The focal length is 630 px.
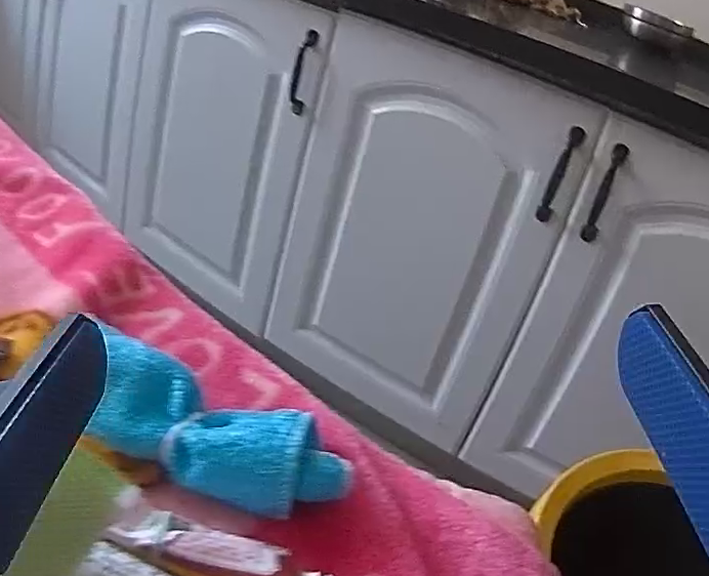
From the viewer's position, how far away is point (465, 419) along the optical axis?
949 mm

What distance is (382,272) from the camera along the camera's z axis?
929 mm

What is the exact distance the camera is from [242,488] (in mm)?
289

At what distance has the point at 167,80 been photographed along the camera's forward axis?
1033mm

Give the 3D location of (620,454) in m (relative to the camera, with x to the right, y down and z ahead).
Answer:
(0.205, 0.140, 0.457)

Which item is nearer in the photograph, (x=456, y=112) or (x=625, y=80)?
(x=625, y=80)

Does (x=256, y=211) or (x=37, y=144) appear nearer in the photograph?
(x=256, y=211)

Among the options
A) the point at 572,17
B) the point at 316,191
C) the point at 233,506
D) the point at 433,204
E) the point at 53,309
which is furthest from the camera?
the point at 572,17

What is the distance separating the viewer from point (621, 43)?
886mm

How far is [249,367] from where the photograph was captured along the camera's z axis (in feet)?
1.269

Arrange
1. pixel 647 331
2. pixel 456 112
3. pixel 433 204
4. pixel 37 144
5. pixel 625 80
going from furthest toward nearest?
1. pixel 37 144
2. pixel 433 204
3. pixel 456 112
4. pixel 625 80
5. pixel 647 331

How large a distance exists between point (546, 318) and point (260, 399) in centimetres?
54.0

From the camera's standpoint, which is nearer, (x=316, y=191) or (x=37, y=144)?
(x=316, y=191)

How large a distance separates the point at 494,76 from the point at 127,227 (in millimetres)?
840

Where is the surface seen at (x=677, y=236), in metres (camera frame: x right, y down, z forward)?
(0.380, -0.046, 0.675)

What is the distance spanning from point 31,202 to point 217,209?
619 millimetres

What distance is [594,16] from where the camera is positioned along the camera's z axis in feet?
3.472

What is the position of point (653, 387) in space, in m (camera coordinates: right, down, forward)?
(0.051, 0.019, 0.101)

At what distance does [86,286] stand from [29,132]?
1222 millimetres

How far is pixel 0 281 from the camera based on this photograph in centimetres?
37.9

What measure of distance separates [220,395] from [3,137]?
36.0 centimetres

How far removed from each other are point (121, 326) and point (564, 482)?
0.319 meters

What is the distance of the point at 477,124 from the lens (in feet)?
2.495
